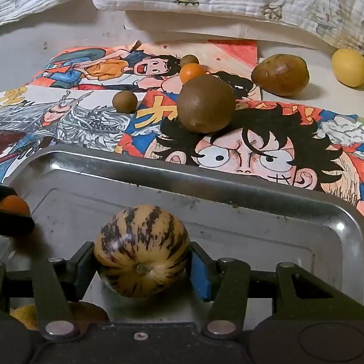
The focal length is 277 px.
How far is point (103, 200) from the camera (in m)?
0.220
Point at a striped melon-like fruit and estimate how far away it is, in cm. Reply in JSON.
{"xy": [141, 251], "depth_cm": 12.2}
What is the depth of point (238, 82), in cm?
33.0
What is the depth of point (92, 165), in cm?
24.2
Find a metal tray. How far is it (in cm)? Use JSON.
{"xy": [211, 186], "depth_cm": 20.3}
